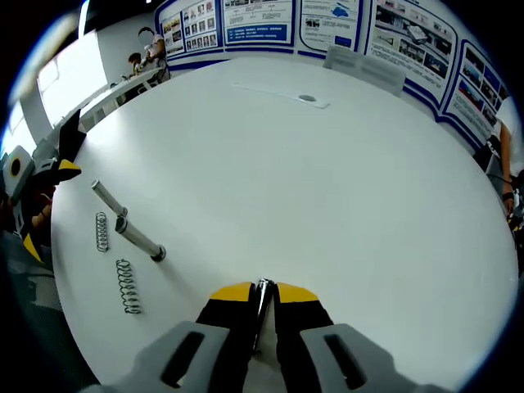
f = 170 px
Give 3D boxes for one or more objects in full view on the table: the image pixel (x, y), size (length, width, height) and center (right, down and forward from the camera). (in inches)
1. metal cylinder: [157, 252], [0.6, 0.4, 2.3], [-3.7, 1.4, 4.3] in

